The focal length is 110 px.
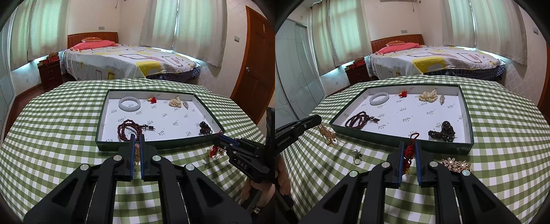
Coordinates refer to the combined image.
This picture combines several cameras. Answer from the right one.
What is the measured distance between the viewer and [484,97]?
27.7 cm

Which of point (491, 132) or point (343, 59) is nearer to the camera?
point (491, 132)

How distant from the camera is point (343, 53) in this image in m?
1.657

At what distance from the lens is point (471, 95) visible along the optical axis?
29.7 cm

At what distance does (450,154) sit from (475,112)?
5.76 inches

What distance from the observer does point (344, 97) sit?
44.7 centimetres

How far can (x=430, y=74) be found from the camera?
22.49 inches

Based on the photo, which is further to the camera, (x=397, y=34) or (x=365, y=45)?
(x=397, y=34)

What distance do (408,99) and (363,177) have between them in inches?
10.83

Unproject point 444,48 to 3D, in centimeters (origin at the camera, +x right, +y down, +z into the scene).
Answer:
(57.6, -113.7, 136.1)

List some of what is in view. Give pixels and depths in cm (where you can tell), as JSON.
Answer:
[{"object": "shallow green tray", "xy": [467, 110], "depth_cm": 18.6}, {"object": "silver ring", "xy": [357, 157]}, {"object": "pearl strand", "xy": [429, 97]}, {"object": "green checked tabletop", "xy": [498, 120], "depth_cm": 19.3}, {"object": "pale bangle", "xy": [379, 101]}, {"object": "red knotted cord", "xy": [410, 151]}]

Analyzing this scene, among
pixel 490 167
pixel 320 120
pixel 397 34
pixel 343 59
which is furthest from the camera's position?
pixel 397 34

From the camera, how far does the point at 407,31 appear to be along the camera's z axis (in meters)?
2.067

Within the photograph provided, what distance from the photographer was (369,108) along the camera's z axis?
312 mm

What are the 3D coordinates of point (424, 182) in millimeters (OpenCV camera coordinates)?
(10, 43, 61)

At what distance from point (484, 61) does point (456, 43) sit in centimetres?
99.6

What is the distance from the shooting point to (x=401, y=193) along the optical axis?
12.4 centimetres

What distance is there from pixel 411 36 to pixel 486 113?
112.47 inches
